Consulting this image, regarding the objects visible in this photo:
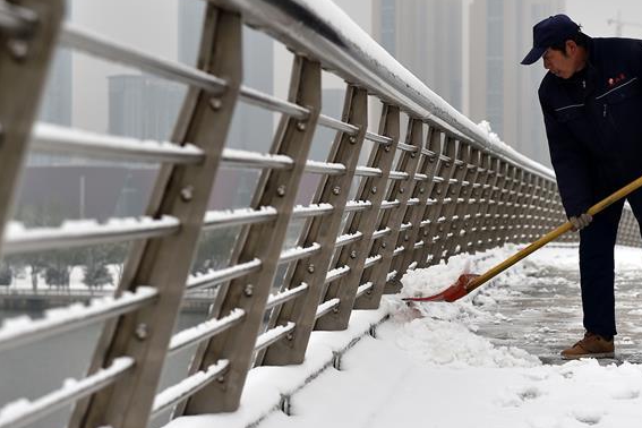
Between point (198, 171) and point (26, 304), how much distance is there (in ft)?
1.45

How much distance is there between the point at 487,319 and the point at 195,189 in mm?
4568

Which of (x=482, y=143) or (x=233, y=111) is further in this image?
(x=482, y=143)

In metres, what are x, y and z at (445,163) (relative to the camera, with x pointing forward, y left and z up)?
(7.57, -0.84, 0.34)

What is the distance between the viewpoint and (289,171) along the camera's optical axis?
10.9 feet

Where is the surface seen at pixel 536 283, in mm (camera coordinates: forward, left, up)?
(9906, -1898, -616)

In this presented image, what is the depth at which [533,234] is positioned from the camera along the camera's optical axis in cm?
1759

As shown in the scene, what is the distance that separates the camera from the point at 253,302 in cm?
308

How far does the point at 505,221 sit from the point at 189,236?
36.5 ft

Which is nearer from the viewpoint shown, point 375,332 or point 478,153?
point 375,332

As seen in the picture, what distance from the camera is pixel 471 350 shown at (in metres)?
5.03

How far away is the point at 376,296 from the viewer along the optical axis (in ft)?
18.8

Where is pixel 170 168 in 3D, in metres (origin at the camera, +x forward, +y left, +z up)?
(2.35, 0.31, 0.09)

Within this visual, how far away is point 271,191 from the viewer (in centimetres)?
334

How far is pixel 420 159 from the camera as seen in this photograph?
246 inches

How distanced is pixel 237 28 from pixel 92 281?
2.21 feet

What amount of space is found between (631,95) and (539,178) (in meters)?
12.1

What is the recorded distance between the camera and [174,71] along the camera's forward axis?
6.83 feet

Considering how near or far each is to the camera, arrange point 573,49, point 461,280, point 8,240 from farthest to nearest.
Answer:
point 461,280 → point 573,49 → point 8,240

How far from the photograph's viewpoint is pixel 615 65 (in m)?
5.27

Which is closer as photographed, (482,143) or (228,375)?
(228,375)

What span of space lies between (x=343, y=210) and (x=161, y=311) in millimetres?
1919

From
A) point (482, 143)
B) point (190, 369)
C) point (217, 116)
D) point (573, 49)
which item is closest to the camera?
point (217, 116)
